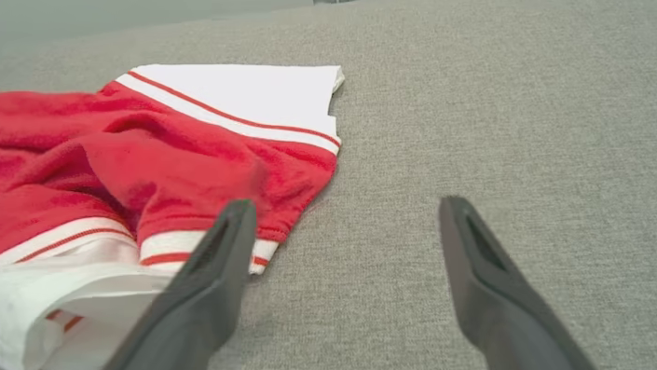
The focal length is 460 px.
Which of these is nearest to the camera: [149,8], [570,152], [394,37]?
[570,152]

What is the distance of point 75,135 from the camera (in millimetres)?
270

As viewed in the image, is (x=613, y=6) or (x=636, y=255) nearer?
(x=636, y=255)

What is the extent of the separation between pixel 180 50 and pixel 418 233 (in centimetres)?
28.3

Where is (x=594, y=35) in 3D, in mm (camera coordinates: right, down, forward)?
(194, -109, 329)

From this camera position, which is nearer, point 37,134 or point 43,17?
point 37,134

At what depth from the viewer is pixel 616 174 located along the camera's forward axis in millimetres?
237

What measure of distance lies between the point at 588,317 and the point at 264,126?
18.9 cm

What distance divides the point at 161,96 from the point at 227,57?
0.102m

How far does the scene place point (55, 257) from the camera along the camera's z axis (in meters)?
0.197

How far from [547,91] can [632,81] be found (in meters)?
0.055

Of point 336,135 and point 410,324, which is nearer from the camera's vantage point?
point 410,324

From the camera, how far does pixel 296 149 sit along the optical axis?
258 millimetres

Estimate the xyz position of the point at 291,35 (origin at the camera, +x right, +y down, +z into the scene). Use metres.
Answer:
(-0.032, -0.127, 0.389)

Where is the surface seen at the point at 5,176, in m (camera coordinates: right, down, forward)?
(-0.195, -0.005, 0.275)

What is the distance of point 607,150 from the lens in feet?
0.819

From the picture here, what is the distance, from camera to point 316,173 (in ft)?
0.820

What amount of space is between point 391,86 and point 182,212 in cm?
17.9

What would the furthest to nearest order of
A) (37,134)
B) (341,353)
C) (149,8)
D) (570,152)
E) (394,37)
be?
1. (149,8)
2. (394,37)
3. (37,134)
4. (570,152)
5. (341,353)

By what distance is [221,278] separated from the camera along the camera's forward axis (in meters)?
0.083

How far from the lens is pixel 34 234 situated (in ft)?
0.680

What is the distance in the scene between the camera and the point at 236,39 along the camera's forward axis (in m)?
0.400

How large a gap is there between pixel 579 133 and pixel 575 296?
0.105 meters
